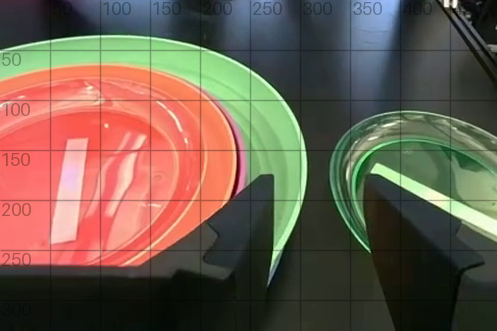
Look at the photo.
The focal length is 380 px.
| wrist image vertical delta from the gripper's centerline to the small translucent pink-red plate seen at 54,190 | Down: 4.9 cm |
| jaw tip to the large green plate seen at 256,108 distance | 17.2 cm |
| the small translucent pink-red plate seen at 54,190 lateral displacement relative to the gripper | Left: 13.3 cm |
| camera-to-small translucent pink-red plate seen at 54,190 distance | 20.4 cm |
